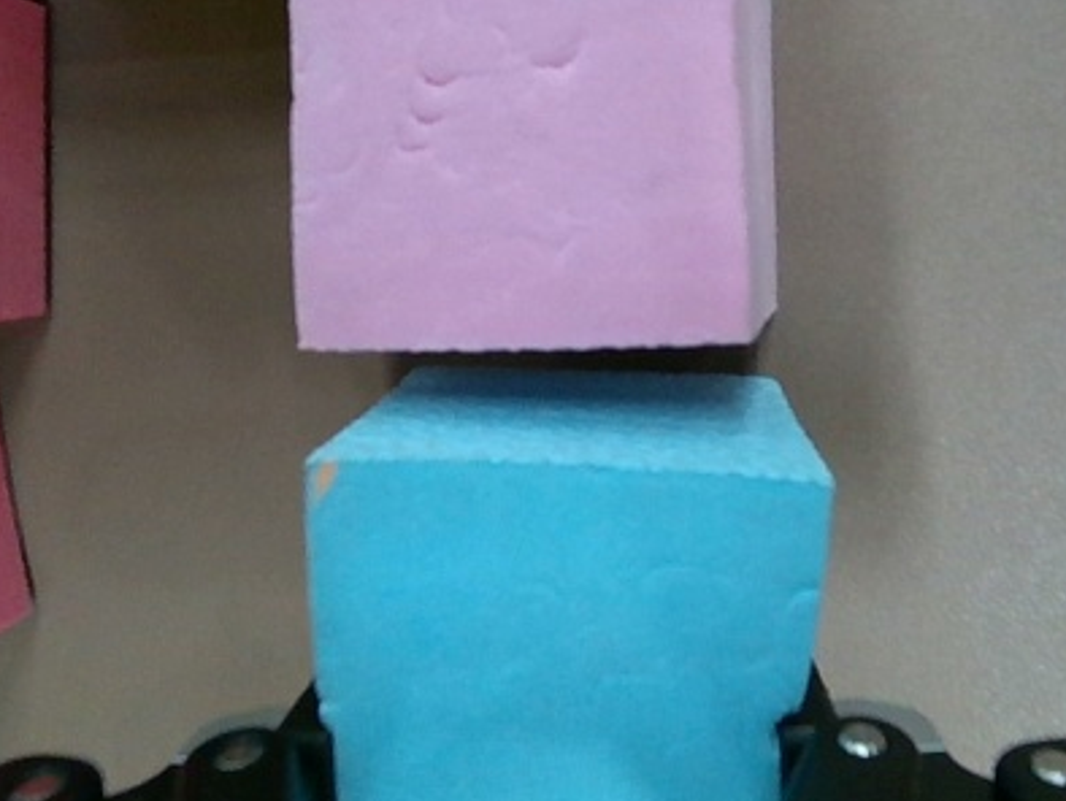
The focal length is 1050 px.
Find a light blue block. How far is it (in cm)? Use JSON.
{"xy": [566, 566], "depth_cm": 11.3}
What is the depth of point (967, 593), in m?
0.179
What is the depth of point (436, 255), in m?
0.131
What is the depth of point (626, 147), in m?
0.127
